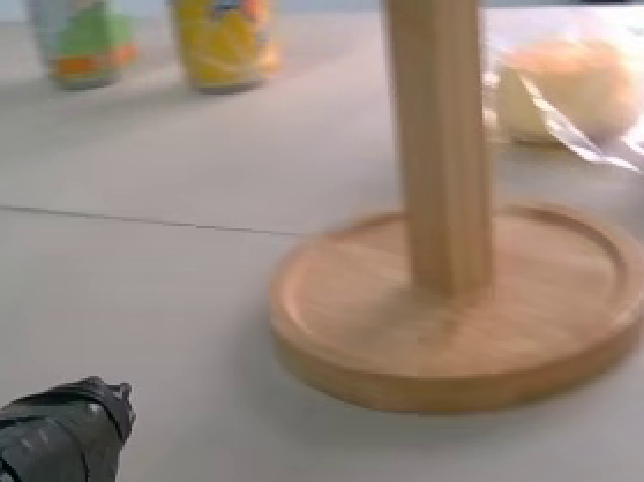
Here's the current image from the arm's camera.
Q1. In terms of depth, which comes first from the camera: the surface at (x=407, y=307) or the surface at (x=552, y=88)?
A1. surface at (x=407, y=307)

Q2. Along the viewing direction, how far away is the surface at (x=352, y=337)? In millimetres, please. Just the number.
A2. 272

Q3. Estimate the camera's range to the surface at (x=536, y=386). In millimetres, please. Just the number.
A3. 253

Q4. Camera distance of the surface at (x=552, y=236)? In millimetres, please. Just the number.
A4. 328

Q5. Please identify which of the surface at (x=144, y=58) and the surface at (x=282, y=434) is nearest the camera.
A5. surface at (x=282, y=434)

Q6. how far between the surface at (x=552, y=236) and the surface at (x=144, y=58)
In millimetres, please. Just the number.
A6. 443

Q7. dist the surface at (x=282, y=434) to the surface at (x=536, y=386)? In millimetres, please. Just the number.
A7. 73

